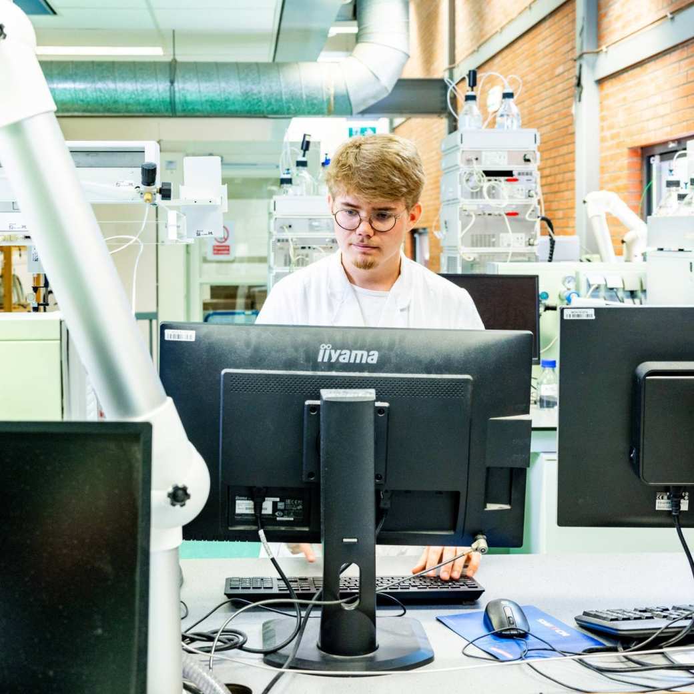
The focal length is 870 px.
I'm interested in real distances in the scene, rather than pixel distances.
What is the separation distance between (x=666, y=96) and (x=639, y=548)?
3.12 meters

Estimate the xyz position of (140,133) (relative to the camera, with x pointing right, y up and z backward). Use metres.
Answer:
(-1.72, 1.79, -7.23)

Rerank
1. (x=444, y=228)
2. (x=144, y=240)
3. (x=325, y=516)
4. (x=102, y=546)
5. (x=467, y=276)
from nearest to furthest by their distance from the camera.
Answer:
(x=102, y=546) < (x=325, y=516) < (x=467, y=276) < (x=444, y=228) < (x=144, y=240)

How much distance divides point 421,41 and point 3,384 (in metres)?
8.93

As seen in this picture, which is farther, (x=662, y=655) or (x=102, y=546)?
(x=662, y=655)

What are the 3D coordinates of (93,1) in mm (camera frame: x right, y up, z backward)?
(-1596, 2176, -5457)

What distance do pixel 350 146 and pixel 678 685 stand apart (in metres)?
1.17

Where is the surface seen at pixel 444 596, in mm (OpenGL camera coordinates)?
(157, -401, -1391)

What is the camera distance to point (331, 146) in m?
7.00

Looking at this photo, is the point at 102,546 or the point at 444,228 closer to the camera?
the point at 102,546

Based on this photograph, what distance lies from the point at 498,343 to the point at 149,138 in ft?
21.3

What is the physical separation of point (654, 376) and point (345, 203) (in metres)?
0.80

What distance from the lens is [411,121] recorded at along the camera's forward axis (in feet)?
33.5

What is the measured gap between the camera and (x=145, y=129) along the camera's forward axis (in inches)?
285

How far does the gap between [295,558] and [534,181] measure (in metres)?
3.38

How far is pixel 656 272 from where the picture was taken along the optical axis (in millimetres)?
2922

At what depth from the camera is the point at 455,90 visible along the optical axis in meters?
6.42

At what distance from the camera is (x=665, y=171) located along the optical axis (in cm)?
503

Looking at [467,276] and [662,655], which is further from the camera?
[467,276]

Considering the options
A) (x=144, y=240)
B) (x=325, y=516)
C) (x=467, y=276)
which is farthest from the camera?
(x=144, y=240)

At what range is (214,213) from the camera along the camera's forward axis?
2258 millimetres

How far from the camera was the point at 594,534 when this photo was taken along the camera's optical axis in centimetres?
262

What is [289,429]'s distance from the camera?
46.6 inches
